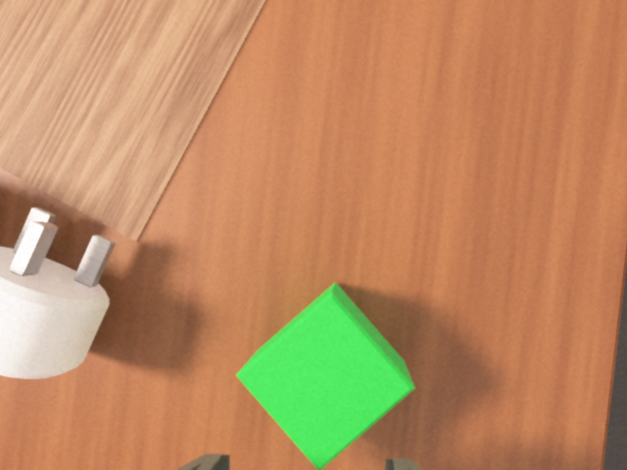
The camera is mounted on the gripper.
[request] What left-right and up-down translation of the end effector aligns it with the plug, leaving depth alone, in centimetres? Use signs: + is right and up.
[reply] -7.9, +4.5
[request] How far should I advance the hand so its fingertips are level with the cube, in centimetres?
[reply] 0.5
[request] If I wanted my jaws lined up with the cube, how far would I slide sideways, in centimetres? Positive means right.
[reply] +0.5
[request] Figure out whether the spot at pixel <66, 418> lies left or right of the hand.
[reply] left
